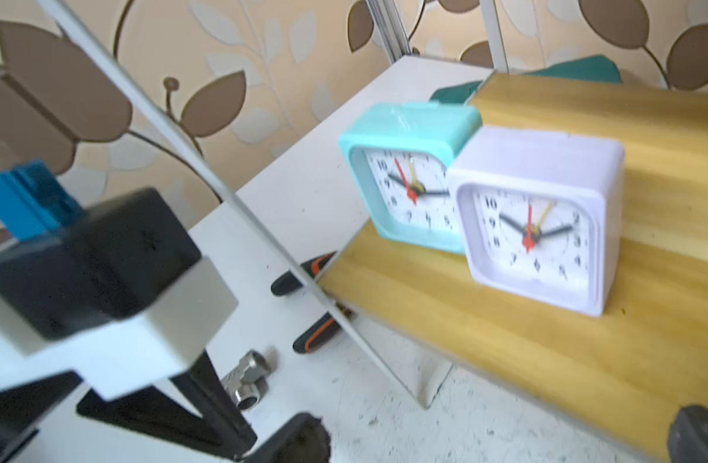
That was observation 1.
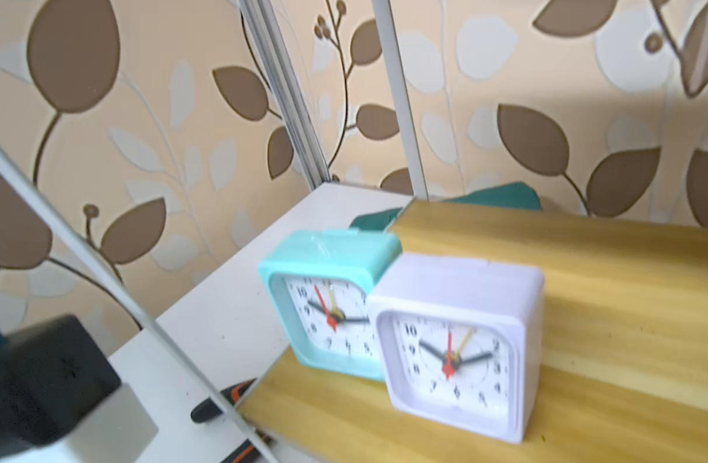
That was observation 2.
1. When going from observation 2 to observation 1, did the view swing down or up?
down
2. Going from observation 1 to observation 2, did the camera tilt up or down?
up
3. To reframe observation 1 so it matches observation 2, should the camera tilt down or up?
up
